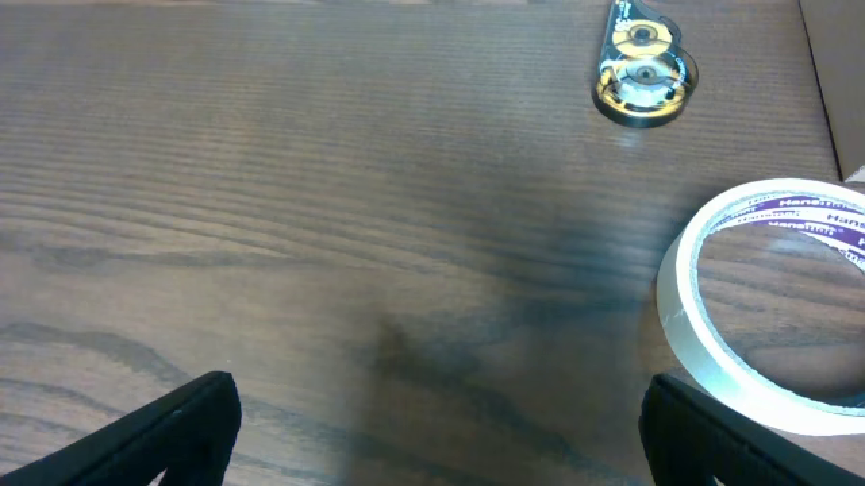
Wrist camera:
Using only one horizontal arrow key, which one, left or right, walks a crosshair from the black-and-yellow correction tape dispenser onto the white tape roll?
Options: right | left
right
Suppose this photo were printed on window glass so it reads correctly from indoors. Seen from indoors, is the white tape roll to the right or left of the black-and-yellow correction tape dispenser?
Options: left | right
right
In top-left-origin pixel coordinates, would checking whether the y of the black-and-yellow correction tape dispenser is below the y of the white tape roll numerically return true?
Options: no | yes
yes
